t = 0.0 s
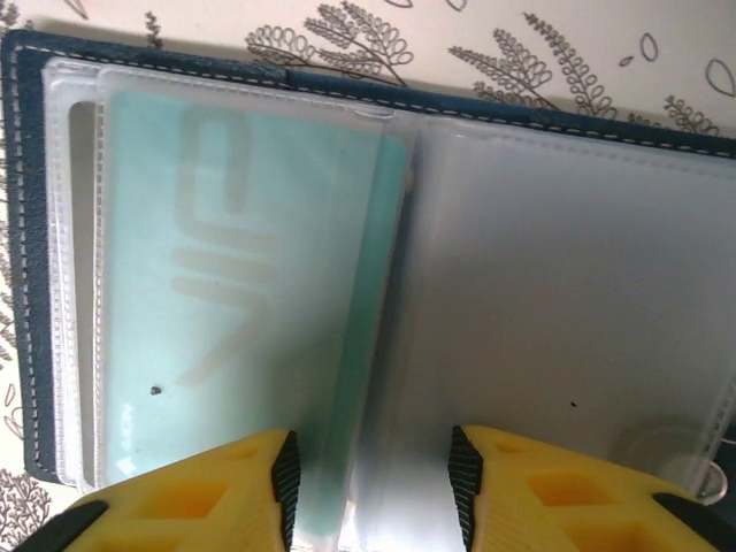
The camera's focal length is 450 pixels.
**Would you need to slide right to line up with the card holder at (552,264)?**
Yes

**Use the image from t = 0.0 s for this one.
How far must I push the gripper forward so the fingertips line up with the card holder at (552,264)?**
0.6 centimetres

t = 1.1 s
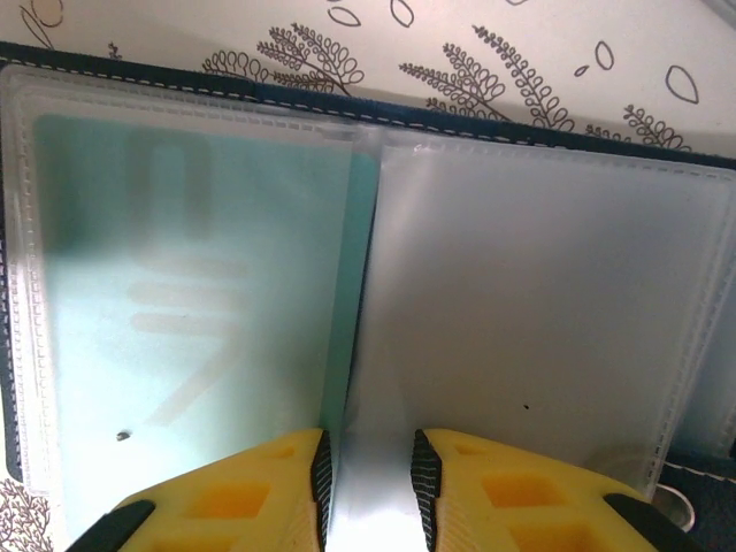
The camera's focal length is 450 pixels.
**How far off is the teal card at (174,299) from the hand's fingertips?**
5.0 centimetres

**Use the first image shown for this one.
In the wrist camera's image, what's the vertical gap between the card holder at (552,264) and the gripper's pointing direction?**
Up by 3.8 centimetres

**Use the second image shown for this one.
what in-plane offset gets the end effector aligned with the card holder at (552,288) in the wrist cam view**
Right by 3.0 centimetres / up by 3.7 centimetres

